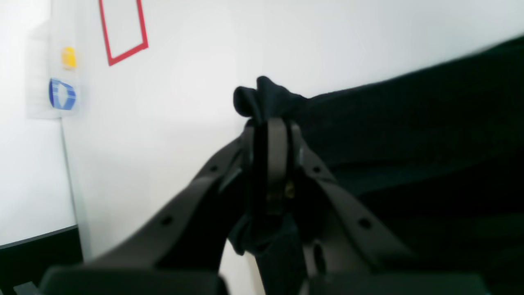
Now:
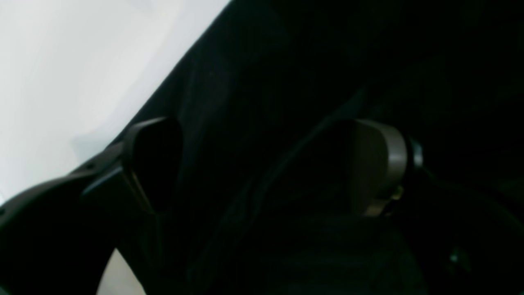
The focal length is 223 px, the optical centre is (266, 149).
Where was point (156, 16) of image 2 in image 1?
[318, 88]
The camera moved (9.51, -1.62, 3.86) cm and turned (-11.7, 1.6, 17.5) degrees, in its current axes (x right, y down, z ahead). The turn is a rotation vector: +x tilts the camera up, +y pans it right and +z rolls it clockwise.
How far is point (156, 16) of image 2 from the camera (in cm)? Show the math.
Match in image 1: (318, 88)
Lens distortion: small
Without the rotation = (318, 88) rotated by (11.7, -1.6, -17.5) degrees = (286, 23)
Disparity in x = 286 - 156 = 130 px
Pixels from centre = 286 - 266 = 20 px
Depth = (focal length * move right - pixels from centre * move ahead) / disparity = (223 * 9.51 - 20 * 3.86) / 130 = (2120.73 - 77.2) / 130 = 2043.53 / 130 = 15.7 cm
